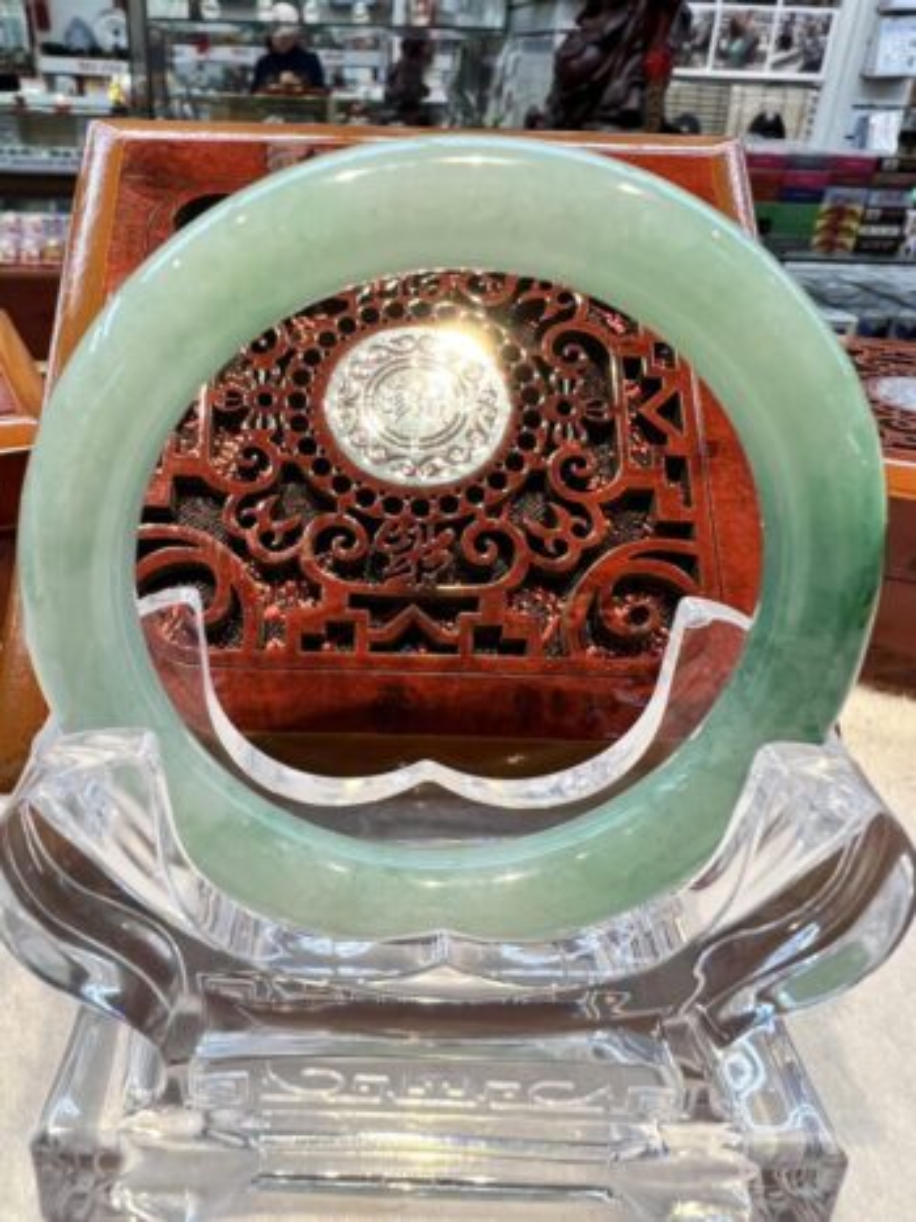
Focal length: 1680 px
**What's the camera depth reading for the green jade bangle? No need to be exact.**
0.14 metres

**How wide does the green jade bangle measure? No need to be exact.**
0.07 metres

